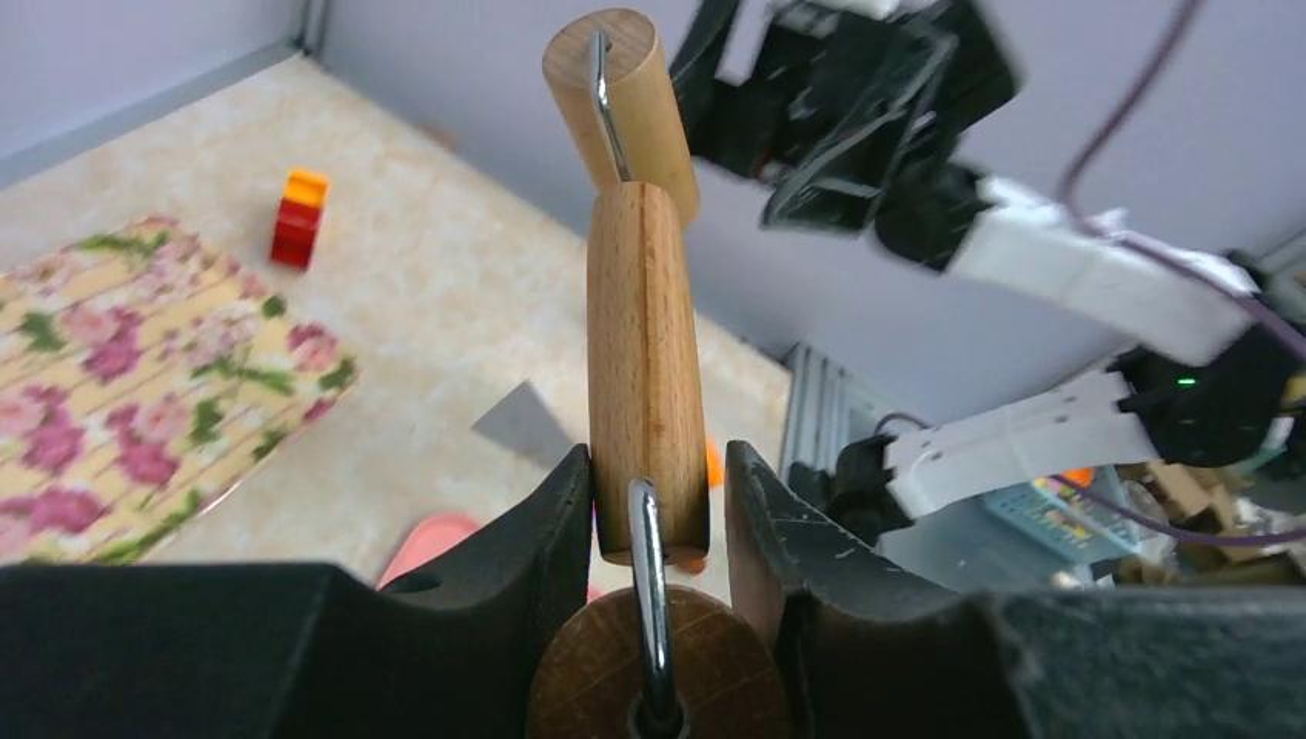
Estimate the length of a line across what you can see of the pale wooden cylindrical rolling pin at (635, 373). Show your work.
Real size ~ 2.4 cm
Endpoints: (588, 377), (699, 369)
Apparent size = sqrt((699 - 588)**2 + (377 - 369)**2) = 111 px
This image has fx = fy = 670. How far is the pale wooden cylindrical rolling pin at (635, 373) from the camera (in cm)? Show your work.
Distance = focal length * real size / apparent size = 670 * 2.4 / 111 = 14.5 cm
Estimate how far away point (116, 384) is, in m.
0.454
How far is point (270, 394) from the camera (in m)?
0.507
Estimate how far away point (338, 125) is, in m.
0.715
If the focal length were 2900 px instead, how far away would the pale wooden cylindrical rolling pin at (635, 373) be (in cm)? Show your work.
Distance = focal length * real size / apparent size = 2900 * 2.4 / 111 = 62.7 cm
